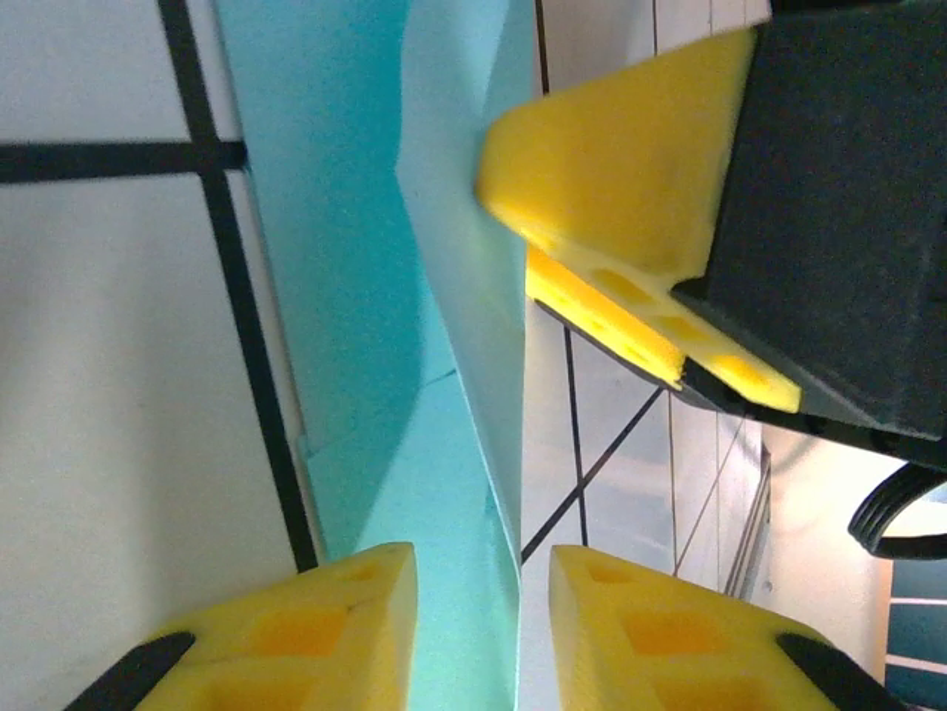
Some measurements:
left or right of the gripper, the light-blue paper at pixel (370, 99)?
left
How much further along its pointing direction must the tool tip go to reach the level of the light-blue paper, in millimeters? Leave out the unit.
36
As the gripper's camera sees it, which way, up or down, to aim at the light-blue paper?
up
